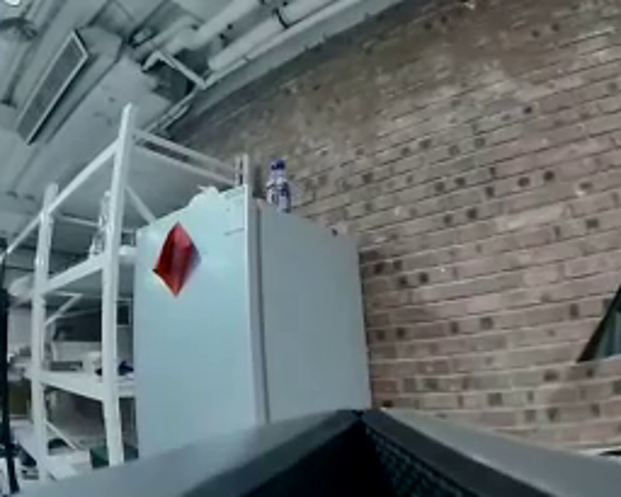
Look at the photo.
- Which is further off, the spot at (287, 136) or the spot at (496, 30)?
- The spot at (287, 136)
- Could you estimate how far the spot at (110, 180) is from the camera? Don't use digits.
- Five feet
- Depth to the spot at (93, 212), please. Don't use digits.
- Six feet
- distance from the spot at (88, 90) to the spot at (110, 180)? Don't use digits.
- Three feet
